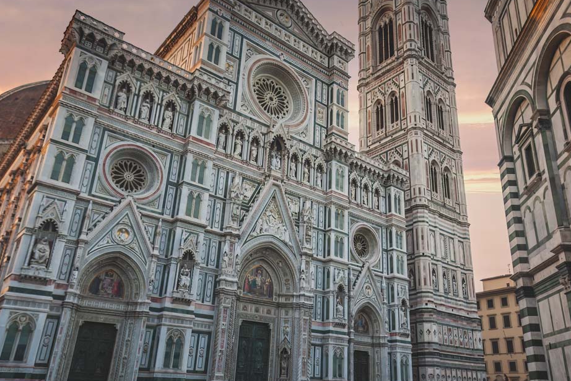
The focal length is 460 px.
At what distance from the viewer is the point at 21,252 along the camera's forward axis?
17.8 meters

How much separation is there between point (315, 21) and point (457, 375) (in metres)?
29.2

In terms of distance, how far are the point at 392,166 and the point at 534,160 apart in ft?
72.0

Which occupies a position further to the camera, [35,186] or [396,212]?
[396,212]

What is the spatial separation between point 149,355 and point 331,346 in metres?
10.9

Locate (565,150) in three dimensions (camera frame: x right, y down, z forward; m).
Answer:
(6.71, -0.95, 11.26)

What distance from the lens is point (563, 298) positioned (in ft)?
35.9

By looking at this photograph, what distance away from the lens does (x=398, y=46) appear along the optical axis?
4639 cm

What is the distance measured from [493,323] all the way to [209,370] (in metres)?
43.6

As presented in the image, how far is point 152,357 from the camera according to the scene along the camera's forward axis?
65.2 feet

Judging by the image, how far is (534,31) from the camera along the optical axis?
12686 mm

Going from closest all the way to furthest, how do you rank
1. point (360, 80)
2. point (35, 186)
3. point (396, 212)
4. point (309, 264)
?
point (35, 186), point (309, 264), point (396, 212), point (360, 80)

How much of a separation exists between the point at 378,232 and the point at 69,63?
72.2ft

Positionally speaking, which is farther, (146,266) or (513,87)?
(146,266)

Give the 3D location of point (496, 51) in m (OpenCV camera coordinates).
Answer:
(7.17, -4.71, 16.02)

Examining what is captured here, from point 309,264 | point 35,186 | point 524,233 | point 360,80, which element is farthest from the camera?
point 360,80

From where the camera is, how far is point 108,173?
2132 centimetres

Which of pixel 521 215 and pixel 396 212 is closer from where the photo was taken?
pixel 521 215

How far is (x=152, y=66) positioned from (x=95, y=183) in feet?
23.5

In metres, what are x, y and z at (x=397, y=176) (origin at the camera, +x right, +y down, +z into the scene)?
(8.50, -1.00, 35.21)

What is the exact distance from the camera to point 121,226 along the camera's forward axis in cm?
2061

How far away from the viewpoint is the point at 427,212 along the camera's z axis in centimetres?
3861

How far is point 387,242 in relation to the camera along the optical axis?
33.1 m
